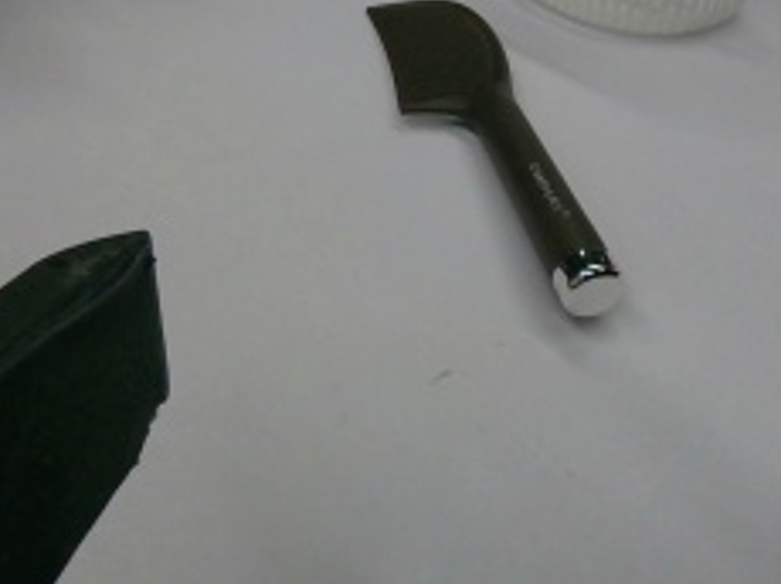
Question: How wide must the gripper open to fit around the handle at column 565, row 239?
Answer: 1.6 centimeters.

